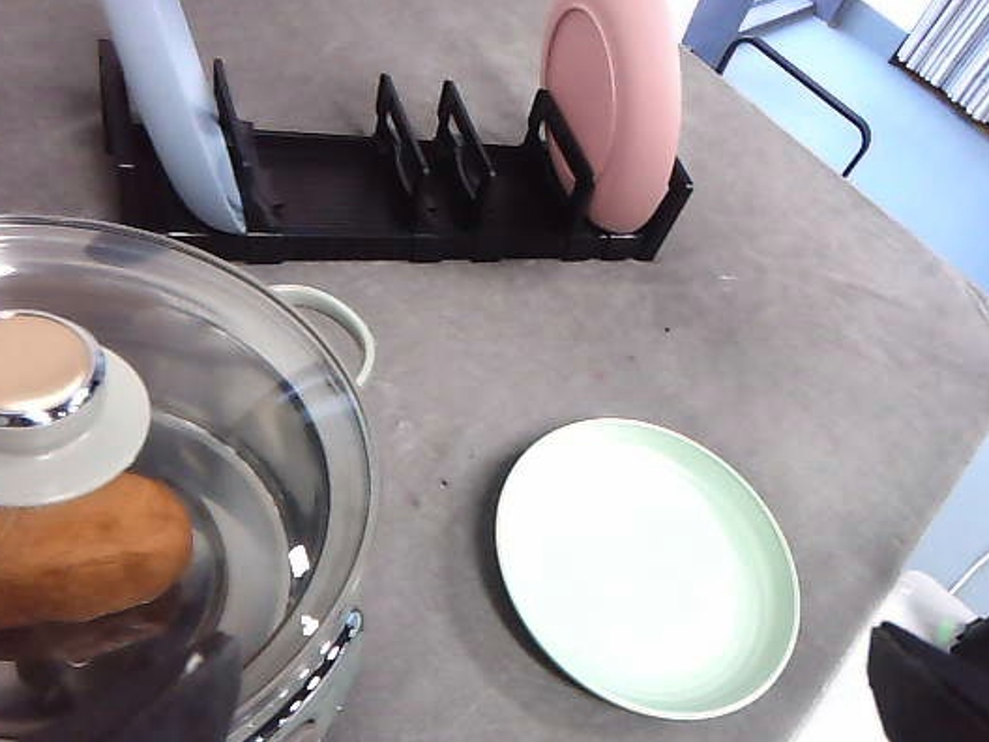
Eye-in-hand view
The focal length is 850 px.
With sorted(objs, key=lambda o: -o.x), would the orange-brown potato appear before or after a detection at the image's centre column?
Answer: After.
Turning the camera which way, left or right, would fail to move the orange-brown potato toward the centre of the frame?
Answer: Right.
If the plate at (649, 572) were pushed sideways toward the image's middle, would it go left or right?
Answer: Left.
